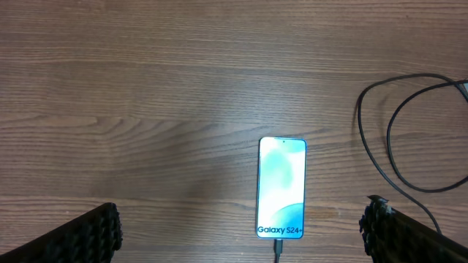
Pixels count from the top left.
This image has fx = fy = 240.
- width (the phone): 7.3 cm
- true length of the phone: 15.7 cm
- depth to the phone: 37.4 cm
